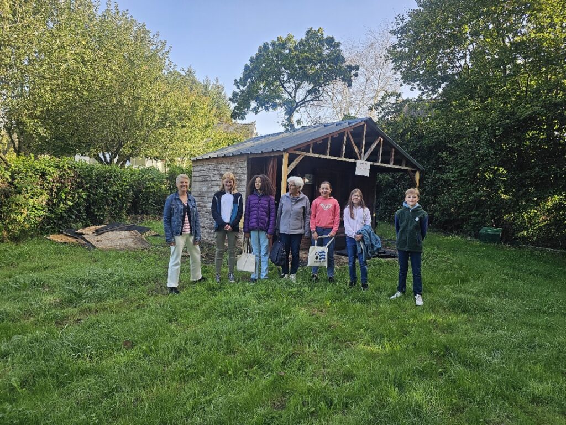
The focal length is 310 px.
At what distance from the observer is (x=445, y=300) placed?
472 centimetres

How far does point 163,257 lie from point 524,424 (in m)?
6.63

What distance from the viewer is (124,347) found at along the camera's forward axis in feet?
10.2

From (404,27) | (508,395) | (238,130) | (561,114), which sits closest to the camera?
(508,395)

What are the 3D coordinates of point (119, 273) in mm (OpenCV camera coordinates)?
(-2838, 1058, 5371)

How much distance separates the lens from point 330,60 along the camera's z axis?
27.7m

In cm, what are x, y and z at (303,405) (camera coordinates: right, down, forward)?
(16, 149, 238)

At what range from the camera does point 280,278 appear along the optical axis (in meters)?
5.59

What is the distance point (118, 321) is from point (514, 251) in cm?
1044

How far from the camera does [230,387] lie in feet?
8.38

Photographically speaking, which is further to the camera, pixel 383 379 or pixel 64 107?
pixel 64 107

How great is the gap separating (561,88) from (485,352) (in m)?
8.91

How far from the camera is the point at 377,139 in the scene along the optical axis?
30.2 ft

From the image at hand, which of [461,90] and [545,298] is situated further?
[461,90]

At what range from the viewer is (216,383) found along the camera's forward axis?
258 cm

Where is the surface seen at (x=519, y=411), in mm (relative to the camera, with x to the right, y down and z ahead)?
(1767, 1487, 2314)

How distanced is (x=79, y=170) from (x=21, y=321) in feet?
23.1

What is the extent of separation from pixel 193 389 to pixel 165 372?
399 millimetres

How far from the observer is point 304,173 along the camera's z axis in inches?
407

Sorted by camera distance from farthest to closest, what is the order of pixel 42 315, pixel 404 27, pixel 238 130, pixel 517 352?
pixel 238 130 > pixel 404 27 > pixel 42 315 > pixel 517 352

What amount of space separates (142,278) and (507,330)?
212 inches

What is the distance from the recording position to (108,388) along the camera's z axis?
2490mm

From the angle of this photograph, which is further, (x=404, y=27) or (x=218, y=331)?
(x=404, y=27)
